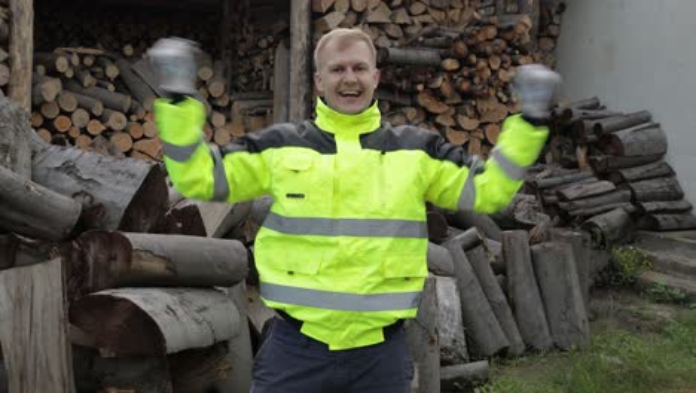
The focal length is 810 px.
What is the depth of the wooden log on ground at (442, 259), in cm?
524.6
